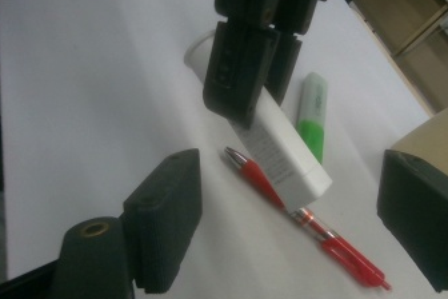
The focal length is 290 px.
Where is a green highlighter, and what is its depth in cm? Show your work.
Location: (314, 115)
Opposite edges: (298, 116), (325, 118)
Size in pixels = √((325 − 298)² + (118 − 116)²) = 27 px
Physical size ≈ 2.5 cm
Depth = focal length × physical size / size in pixels = 290 × 2.5 / 27 = 26.9 cm
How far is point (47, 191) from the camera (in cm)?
13.2
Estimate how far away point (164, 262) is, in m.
0.069
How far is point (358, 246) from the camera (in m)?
0.218
